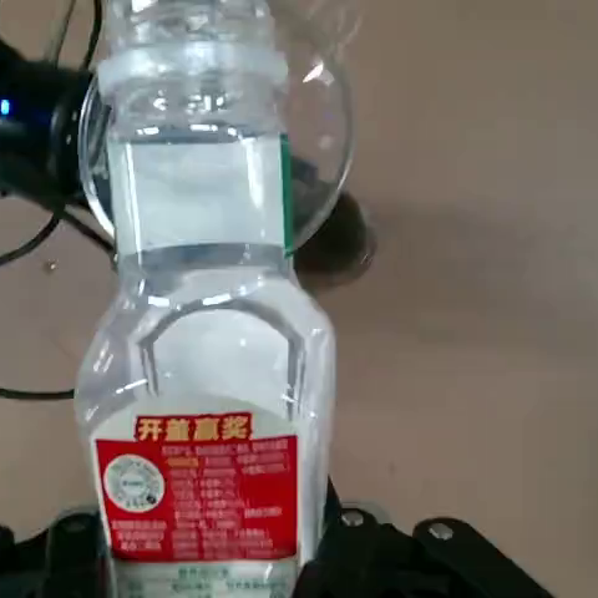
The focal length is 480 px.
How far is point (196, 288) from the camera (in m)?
0.101
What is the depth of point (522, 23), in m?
0.491
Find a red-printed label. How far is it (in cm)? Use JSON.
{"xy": [196, 491], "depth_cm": 9.5}
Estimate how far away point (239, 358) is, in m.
0.097
